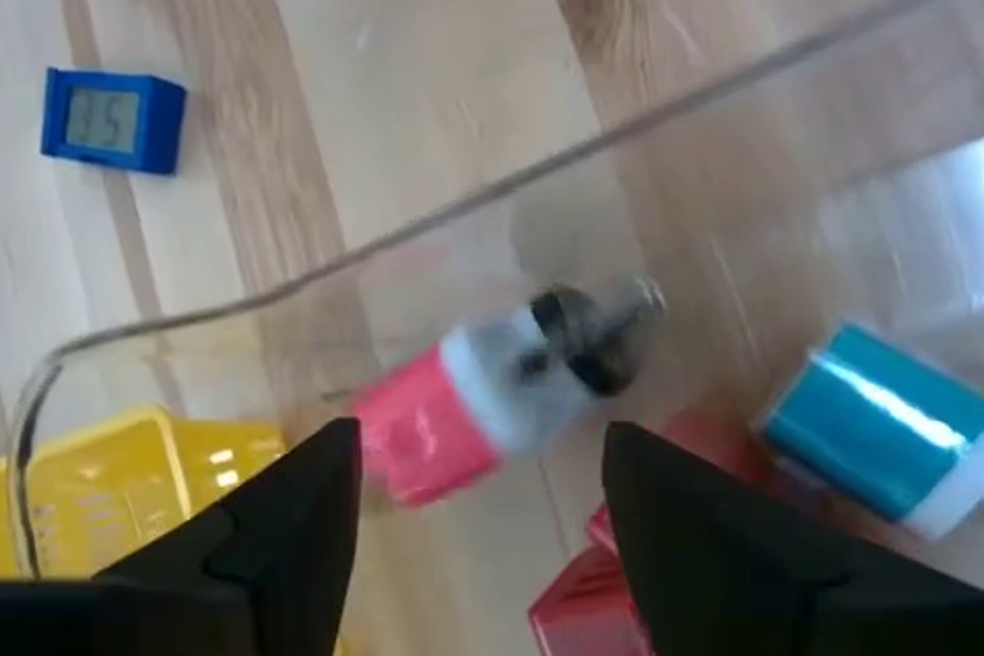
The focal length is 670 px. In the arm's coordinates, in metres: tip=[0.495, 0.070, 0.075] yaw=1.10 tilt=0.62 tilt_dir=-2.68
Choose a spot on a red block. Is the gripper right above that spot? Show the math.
Red block: at (593, 638)
Going straight down, the gripper lands at: (611, 401)
Error right in the picture ~ 0.008 m, after correcting for the viewing angle (in raw pixels, the point is left of the landing spot)
Error up in the picture ~ -0.043 m
Picture right, in the arm's axes = (cos(yaw), sin(yaw)) = (cos(1.10), sin(1.10)) = (0.454, 0.891)
Picture up, in the arm's axes = (-sin(yaw), cos(yaw)) = (-0.891, 0.454)
Move = error right * picture right + error up * picture up = 0.008 * (0.454, 0.891) + (-0.043) * (-0.891, 0.454) = (0.042, -0.012) m
Target = tip + move = (0.495, 0.070) + (0.042, -0.012) = (0.537, 0.058) m
Length of the move = sqrt(0.042**2 + (-0.012)**2) = 0.044 m
Lined up (within 0.02 m)? 0.044 >= 0.02, so no
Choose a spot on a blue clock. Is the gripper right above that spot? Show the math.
Blue clock: at (112, 112)
Going straight down, the gripper lands at: (611, 401)
Error right in the picture ~ -0.183 m
Error up in the picture ~ 0.102 m
Picture right, in the arm's axes = (cos(yaw), sin(yaw)) = (cos(1.10), sin(1.10)) = (0.454, 0.891)
Picture up, in the arm's axes = (-sin(yaw), cos(yaw)) = (-0.891, 0.454)
Move = error right * picture right + error up * picture up = -0.183 * (0.454, 0.891) + 0.102 * (-0.891, 0.454) = (-0.174, -0.117) m
Target = tip + move = (0.495, 0.070) + (-0.174, -0.117) = (0.321, -0.047) m
Length of the move = sqrt((-0.174)**2 + (-0.117)**2) = 0.210 m
Lined up (within 0.02 m)? 0.210 >= 0.02, so no
